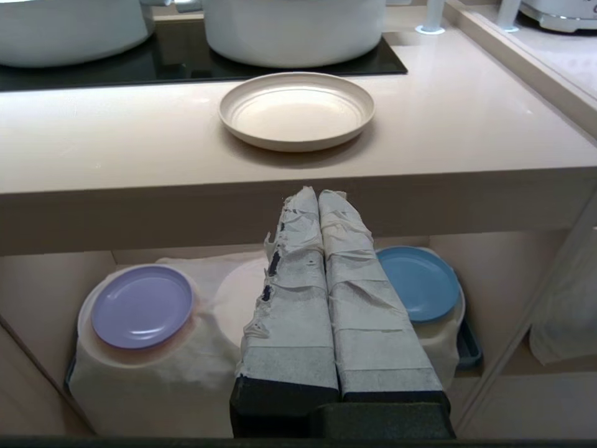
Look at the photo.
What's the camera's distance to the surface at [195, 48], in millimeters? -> Maybe 750 mm.
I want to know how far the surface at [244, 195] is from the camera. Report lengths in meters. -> 0.443 m or so.
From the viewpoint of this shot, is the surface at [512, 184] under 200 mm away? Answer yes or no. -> No.
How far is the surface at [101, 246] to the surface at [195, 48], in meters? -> 0.445 m
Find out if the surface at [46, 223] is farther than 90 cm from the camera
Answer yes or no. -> No.
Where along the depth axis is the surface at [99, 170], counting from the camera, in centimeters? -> Close to 45.1 cm.
